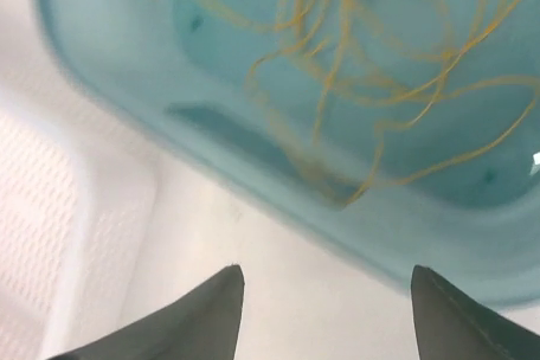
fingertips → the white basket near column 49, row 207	39 centimeters
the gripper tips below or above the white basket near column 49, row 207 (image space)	below
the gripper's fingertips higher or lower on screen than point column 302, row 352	higher
